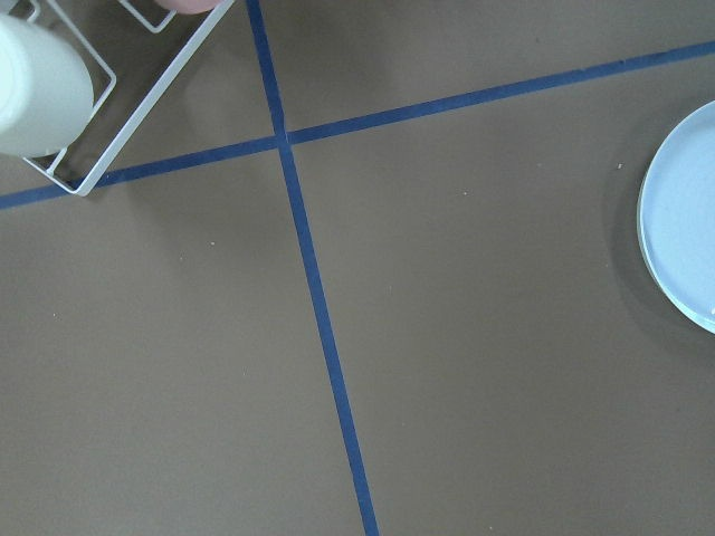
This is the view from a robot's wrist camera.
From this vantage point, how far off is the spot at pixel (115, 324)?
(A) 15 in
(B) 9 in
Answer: A
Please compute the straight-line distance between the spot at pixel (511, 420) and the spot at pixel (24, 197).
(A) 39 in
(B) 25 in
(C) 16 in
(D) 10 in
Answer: C
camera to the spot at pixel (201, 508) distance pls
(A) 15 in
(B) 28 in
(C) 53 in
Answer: A
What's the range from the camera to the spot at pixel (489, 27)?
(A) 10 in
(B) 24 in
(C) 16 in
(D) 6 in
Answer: C
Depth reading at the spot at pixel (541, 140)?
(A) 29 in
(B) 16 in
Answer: B
